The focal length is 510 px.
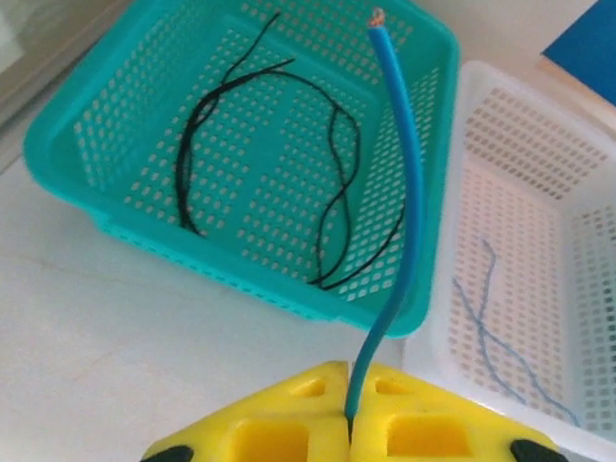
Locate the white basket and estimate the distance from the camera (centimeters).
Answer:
(602, 265), 52.8 centimeters

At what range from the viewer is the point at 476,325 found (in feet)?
1.563

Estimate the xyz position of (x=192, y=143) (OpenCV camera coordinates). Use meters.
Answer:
(-0.099, -0.076, 0.439)

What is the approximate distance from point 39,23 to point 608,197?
0.596 m

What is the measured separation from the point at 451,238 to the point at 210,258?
18.4 cm

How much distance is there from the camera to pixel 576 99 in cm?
54.4

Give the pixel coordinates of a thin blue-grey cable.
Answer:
(482, 324)

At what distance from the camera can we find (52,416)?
0.323 meters

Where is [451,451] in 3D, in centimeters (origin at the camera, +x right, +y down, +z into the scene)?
(2.0, 3.1, 7.1)

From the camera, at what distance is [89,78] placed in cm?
31.2

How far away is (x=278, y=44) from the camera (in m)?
0.533

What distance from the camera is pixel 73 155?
315 mm

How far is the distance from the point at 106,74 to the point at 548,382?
461mm

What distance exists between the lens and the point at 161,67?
0.411m

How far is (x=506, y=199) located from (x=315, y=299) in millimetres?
358

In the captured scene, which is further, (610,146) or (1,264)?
(610,146)

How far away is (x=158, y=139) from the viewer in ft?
1.410

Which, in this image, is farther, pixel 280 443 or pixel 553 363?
pixel 553 363

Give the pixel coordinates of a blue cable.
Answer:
(410, 149)

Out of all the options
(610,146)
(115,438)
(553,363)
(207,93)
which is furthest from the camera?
(610,146)
